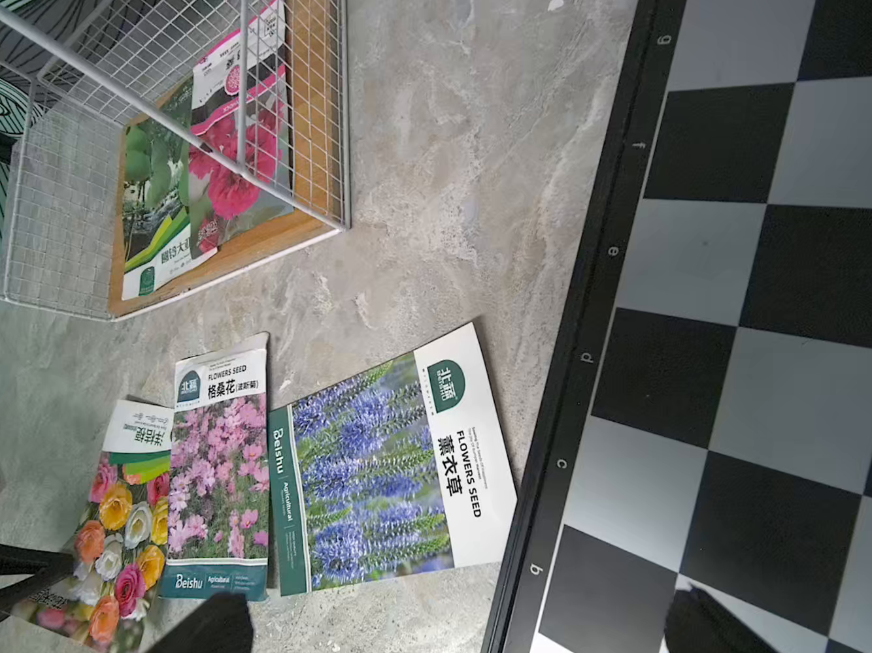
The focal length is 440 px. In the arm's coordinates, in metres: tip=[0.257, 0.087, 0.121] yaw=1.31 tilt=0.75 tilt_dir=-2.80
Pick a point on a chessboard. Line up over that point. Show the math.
Chessboard: at (798, 446)
Where the gripper would land: (555, 533)
Gap right in the image: about 0.077 m
Gap up in the image: about 0.033 m
Image right, in the arm's axes = (cos(yaw), sin(yaw)) = (cos(1.31), sin(1.31)) = (0.258, 0.966)
Image up, in the arm's axes = (-sin(yaw), cos(yaw)) = (-0.966, 0.258)
Move = gap right * image right + gap up * image up = 0.077 * (0.258, 0.966) + 0.033 * (-0.966, 0.258) = (-0.012, 0.083) m
New position = tip + move = (0.257, 0.087) + (-0.012, 0.083) = (0.245, 0.170) m
Length of the move = sqrt((-0.012)^2 + 0.083^2) = 0.084 m
Lined up before the move (within 0.02 m)? 0.084 >= 0.02, so no
